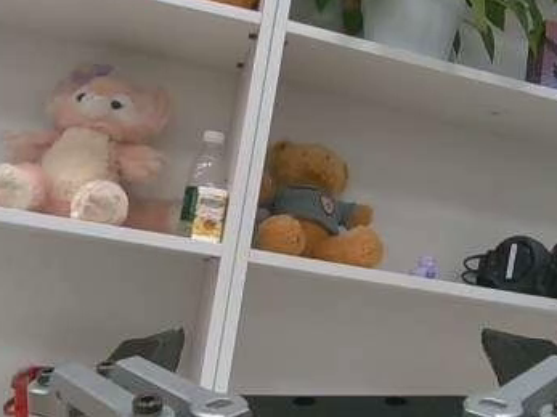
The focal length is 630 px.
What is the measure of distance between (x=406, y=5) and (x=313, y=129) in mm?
289

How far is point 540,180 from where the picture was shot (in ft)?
4.148

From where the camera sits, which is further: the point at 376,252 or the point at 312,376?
the point at 312,376

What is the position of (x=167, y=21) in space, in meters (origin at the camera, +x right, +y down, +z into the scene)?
(-0.169, -0.287, 0.963)

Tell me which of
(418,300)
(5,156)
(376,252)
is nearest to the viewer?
(376,252)

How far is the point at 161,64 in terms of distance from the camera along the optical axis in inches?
44.38

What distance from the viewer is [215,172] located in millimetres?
989

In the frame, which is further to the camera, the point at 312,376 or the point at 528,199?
the point at 528,199

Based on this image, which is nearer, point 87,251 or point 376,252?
point 376,252

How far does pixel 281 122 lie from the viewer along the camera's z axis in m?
1.161

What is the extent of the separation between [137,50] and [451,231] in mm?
677

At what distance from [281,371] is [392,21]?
62.9 cm

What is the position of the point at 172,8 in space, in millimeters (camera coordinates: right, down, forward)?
(-153, -291, 914)

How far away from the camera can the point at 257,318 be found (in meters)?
1.122

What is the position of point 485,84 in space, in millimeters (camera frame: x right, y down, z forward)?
(336, -202, 1000)

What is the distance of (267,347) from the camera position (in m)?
1.120

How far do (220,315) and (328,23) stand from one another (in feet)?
1.922

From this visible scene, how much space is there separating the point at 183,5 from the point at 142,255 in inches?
16.79

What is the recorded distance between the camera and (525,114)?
1109 mm

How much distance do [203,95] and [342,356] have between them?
53.8 cm

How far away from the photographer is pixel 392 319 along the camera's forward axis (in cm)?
116.9

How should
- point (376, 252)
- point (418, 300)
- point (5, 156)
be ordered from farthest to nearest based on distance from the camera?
point (418, 300), point (5, 156), point (376, 252)

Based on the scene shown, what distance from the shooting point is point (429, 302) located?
46.49 inches
